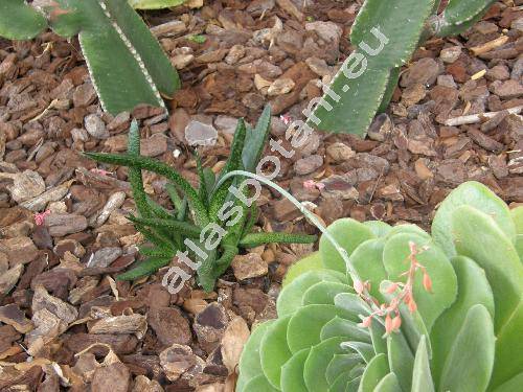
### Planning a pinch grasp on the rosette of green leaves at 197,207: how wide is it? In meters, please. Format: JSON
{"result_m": 0.235}

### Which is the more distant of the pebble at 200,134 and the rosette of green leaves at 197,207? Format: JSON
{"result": "pebble"}

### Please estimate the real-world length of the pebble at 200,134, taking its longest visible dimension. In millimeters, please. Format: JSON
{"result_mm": 48}

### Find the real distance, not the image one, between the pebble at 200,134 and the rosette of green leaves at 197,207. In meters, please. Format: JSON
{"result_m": 0.249}

